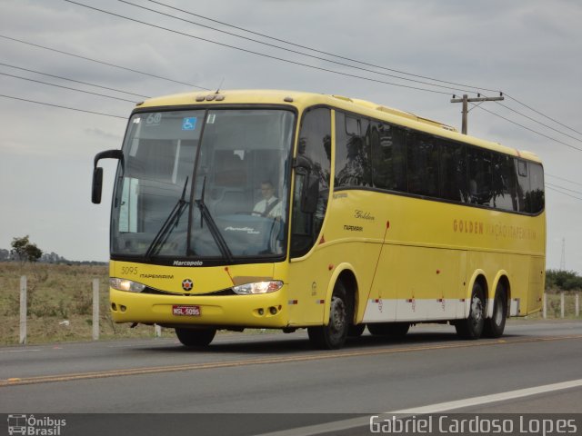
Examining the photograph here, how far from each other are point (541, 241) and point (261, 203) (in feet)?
44.7

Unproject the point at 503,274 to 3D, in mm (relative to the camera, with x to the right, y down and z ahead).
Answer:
(4616, 1236, 26203)

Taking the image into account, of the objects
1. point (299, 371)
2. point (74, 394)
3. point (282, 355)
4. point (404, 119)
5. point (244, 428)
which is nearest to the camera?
point (244, 428)

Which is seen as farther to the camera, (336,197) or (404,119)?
(404,119)

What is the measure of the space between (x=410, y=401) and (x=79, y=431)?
362cm

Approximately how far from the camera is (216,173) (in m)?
17.1

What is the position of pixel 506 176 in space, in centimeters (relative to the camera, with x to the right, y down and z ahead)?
(475, -91, 2662)

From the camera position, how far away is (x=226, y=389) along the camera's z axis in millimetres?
11797

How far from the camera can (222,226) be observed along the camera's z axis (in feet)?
55.5

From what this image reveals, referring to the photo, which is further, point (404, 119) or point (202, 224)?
point (404, 119)

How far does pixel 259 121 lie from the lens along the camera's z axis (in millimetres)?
17391

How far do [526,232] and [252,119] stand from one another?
1210 centimetres

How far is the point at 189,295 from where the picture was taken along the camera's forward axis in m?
16.9

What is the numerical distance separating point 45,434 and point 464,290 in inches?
654

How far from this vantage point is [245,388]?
1195 centimetres

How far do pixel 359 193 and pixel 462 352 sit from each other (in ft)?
9.86

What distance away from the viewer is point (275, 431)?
29.6ft

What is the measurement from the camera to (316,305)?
1780 cm

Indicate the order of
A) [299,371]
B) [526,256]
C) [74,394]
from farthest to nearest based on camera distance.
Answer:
[526,256] > [299,371] > [74,394]

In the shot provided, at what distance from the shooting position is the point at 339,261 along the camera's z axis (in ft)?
61.4

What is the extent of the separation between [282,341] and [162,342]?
2100 mm

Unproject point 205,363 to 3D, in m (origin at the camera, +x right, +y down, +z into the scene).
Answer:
(-1.04, 1.77, 14.66)

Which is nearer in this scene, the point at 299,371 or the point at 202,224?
the point at 299,371
